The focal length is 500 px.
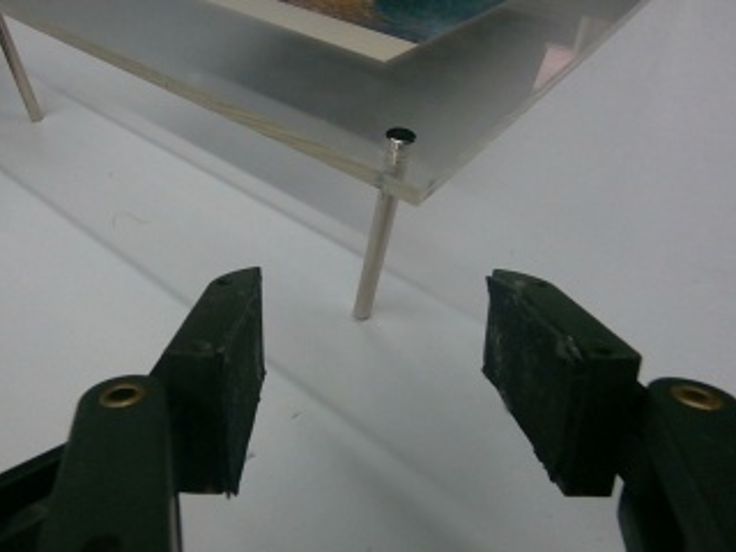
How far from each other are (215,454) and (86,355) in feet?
0.393

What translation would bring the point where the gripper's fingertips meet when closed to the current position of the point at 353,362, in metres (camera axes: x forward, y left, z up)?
(0.052, 0.006, -0.022)

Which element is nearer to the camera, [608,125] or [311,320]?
[311,320]

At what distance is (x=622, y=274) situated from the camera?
0.614ft

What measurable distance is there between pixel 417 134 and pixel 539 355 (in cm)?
7.5

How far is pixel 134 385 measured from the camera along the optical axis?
6.5cm

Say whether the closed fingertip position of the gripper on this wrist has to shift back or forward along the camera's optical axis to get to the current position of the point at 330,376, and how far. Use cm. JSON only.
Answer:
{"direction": "forward", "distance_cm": 4.8}

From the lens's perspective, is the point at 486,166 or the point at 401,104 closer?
the point at 401,104

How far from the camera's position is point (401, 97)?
0.150 meters

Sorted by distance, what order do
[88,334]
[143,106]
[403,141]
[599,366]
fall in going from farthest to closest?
1. [143,106]
2. [88,334]
3. [403,141]
4. [599,366]

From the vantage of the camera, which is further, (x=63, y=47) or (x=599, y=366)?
(x=63, y=47)

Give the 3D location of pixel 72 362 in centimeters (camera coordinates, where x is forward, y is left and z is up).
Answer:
(16.3, 10.1, -2.9)

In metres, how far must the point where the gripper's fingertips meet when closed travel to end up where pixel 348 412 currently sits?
0.055

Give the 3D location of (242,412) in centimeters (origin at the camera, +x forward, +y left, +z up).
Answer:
(7.9, 2.0, -2.2)

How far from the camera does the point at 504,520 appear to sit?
0.136 m

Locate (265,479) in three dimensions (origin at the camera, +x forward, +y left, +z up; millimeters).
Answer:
(141, 29, -58)

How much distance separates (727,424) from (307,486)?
0.106 m

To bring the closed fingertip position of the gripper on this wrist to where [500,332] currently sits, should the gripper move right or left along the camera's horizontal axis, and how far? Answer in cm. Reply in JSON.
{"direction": "right", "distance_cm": 2.5}

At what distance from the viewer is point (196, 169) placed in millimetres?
223

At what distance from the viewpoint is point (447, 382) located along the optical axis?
16.0 centimetres

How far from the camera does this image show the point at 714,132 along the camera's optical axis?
0.774ft

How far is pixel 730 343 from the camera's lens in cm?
17.0

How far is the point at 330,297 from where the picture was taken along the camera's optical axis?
7.09 inches

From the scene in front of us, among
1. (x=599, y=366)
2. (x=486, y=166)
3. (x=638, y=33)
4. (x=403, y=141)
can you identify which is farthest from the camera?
(x=638, y=33)

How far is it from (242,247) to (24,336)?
8.4cm

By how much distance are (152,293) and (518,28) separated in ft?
0.586

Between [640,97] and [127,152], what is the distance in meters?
0.250
